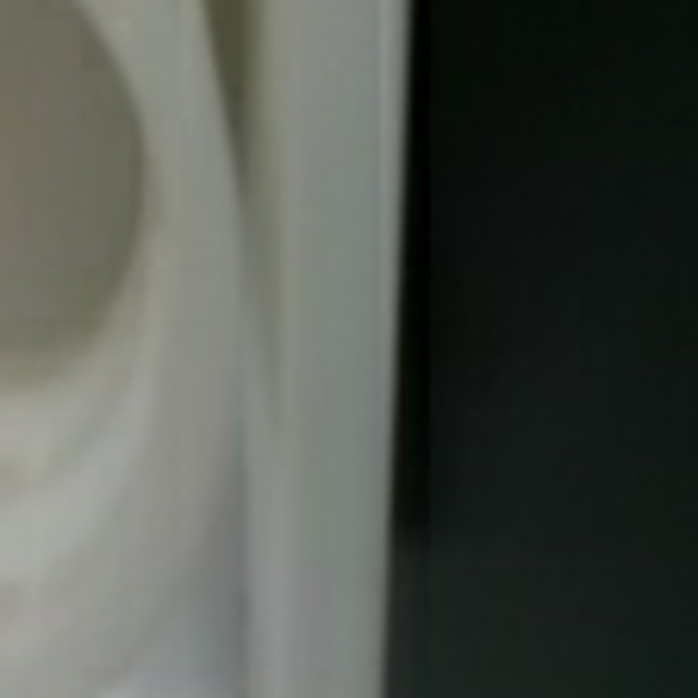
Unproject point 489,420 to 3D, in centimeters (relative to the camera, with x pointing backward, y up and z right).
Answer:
(-9.9, -0.4, 1.4)

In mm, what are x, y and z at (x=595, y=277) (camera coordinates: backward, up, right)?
(-97, 4, 23)

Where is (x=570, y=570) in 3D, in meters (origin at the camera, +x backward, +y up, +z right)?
(-0.105, -0.013, 0.023)

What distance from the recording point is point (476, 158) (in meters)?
0.092

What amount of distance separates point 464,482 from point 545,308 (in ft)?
0.041

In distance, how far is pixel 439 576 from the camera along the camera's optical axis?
102 mm

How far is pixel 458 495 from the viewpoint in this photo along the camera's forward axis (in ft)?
0.329

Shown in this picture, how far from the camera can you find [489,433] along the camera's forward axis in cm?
9.9

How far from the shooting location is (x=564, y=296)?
0.319ft

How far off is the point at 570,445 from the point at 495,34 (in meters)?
0.026

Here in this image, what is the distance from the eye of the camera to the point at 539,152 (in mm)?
93

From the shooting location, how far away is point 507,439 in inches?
3.93

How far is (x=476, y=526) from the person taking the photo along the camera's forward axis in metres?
0.102

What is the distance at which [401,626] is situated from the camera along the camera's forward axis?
0.103 metres
